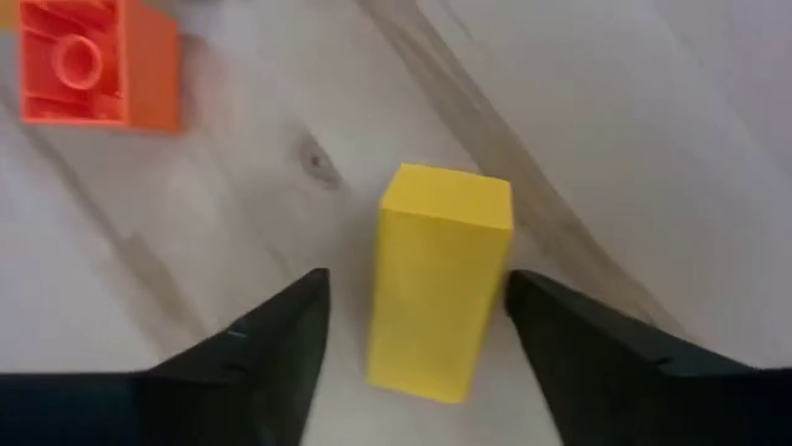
Operator: If a robot correctly reported which side of the orange block at (100, 43) the yellow block at (447, 227) is on, what did it report, right or left?
Robot: right
Operator: If the yellow block at (447, 227) and the orange block at (100, 43) exchange spots in this image, where does the yellow block at (447, 227) sit relative to the orange block at (100, 43), left or right?
Robot: left
